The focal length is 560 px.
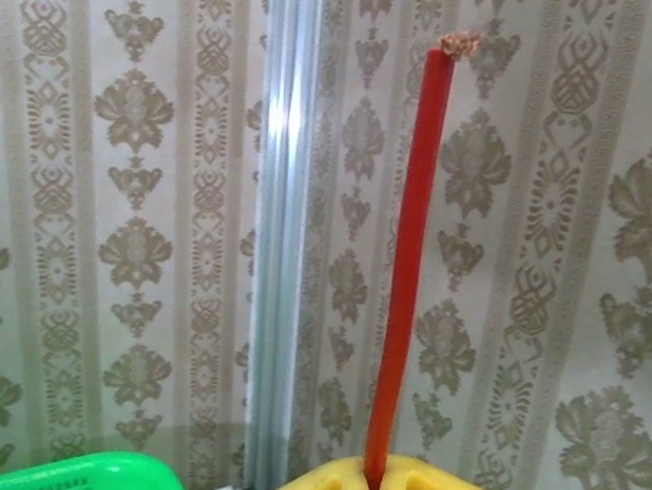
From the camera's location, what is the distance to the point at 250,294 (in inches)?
25.08

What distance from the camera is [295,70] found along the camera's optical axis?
0.56 metres

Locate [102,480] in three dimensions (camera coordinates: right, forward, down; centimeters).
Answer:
(-21.9, 54.9, 23.1)

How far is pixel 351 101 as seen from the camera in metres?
0.51

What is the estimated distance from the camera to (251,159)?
596mm

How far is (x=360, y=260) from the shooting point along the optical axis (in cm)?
50.7

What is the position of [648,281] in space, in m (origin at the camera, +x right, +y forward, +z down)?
(0.164, 0.272, 0.018)

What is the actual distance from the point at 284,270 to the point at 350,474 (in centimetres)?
53.6

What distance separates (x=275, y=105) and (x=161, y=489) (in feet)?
1.27

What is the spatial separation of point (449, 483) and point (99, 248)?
0.53m

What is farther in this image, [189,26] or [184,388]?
[184,388]

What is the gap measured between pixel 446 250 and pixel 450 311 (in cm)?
4.5

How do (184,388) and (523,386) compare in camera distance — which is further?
(184,388)

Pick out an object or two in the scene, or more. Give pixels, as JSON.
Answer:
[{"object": "red cable", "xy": [411, 261]}]

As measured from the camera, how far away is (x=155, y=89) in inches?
21.01

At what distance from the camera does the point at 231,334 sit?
25.14 inches

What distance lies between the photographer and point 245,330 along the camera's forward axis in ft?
2.12

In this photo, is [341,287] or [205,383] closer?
[341,287]
